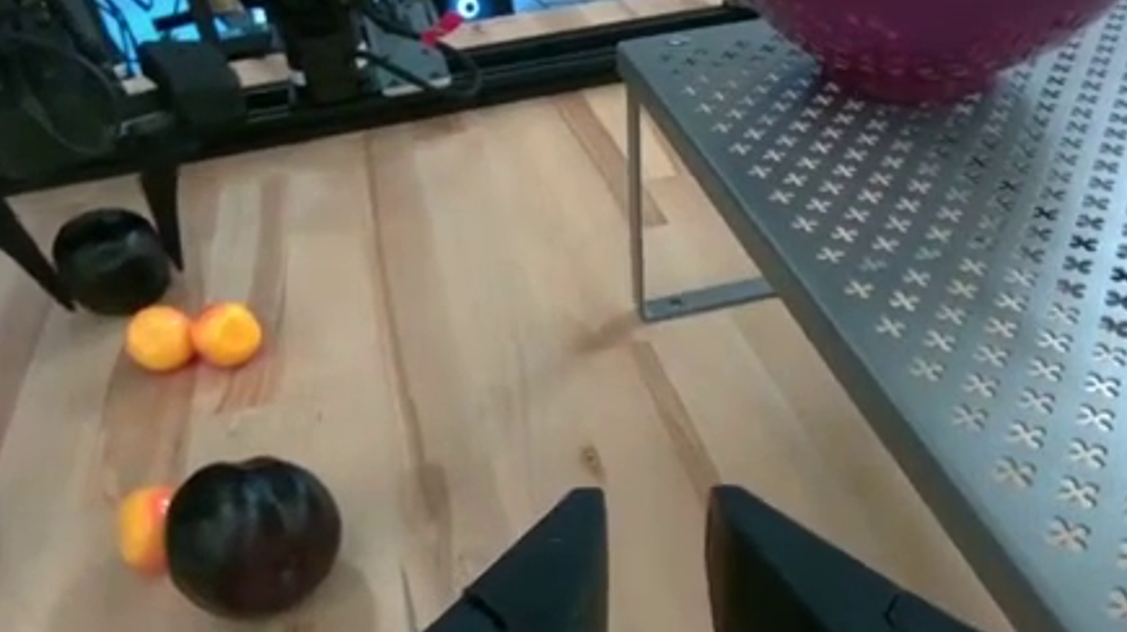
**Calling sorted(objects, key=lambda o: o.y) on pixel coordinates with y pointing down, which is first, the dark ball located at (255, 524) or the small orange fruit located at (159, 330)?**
The small orange fruit.

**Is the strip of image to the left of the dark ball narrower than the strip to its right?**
Yes.

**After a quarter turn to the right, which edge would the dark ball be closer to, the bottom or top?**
Top.

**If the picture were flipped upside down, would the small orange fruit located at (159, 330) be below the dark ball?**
Yes.

